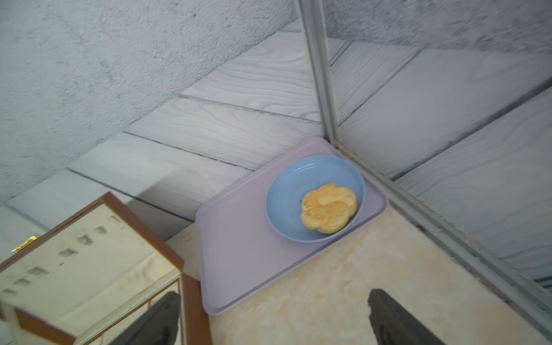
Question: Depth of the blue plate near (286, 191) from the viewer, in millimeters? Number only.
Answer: 427

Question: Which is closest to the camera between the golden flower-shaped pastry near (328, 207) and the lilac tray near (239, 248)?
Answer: golden flower-shaped pastry

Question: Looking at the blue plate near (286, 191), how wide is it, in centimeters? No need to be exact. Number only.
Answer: 19

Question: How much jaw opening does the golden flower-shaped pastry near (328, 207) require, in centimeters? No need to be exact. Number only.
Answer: 9

